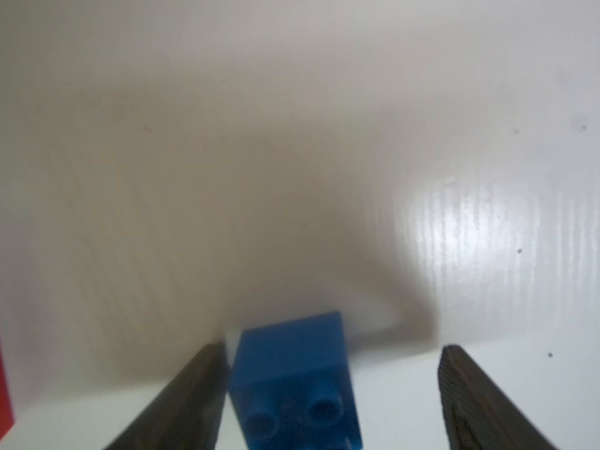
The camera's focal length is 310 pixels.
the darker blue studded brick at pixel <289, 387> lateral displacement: left by 1.1 cm
